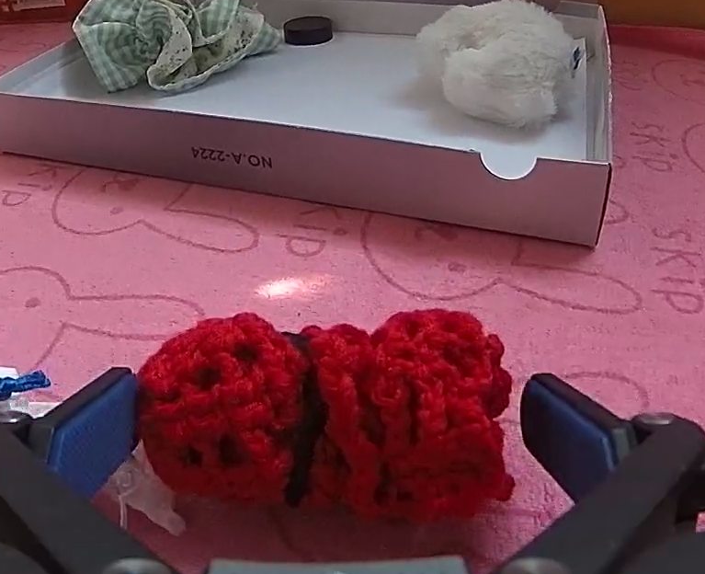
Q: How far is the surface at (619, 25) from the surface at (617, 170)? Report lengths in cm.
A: roughly 20.9 cm
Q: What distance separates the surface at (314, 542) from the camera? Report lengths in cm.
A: roughly 15.7 cm
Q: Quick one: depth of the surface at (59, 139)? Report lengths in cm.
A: roughly 30.0 cm
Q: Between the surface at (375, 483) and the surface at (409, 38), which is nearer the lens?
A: the surface at (375, 483)
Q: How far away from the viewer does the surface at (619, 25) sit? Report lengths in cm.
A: roughly 44.0 cm
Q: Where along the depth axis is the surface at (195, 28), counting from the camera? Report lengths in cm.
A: roughly 36.5 cm
